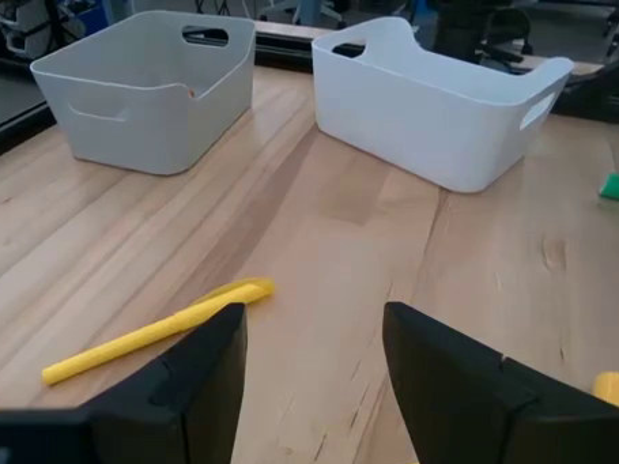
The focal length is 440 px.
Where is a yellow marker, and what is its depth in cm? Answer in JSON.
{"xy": [249, 290], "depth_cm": 27.1}
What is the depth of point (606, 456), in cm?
4.3
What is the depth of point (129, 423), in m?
0.044
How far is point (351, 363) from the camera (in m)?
0.244
